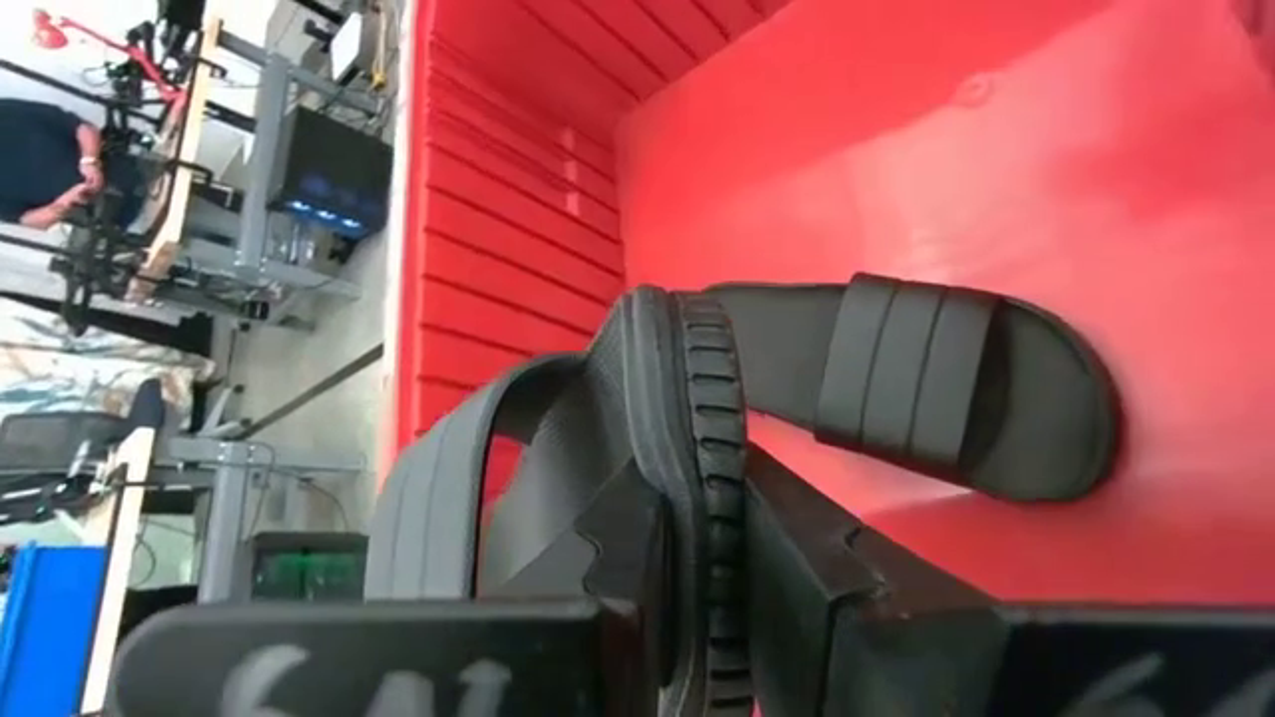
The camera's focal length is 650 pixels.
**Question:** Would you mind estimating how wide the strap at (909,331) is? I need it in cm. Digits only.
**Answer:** 7

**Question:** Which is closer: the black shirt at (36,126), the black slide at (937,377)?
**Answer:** black slide

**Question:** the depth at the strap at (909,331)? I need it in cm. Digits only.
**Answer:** 33

